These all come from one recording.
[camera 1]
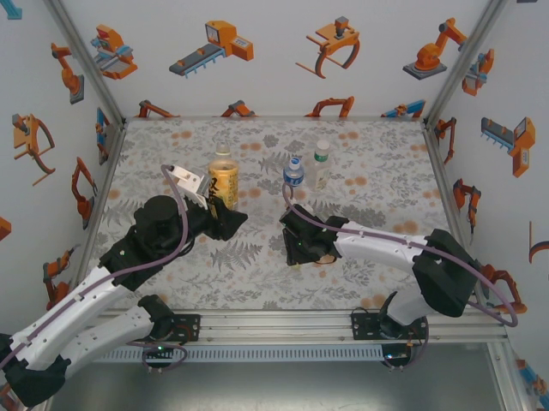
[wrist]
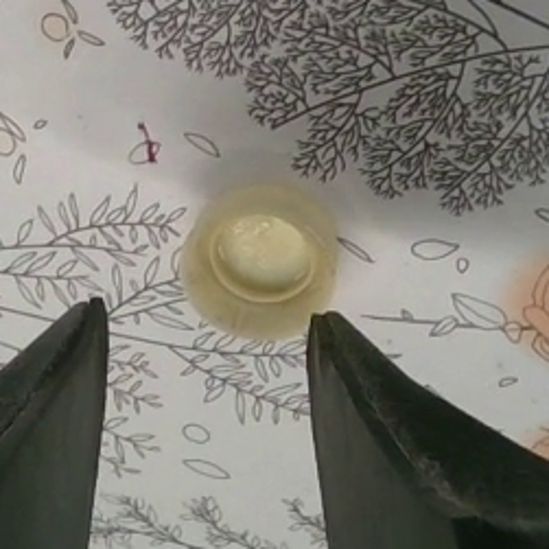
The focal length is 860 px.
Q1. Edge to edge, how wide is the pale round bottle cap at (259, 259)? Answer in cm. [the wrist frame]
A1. 2 cm

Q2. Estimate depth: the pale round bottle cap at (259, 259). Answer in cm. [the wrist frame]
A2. 16 cm

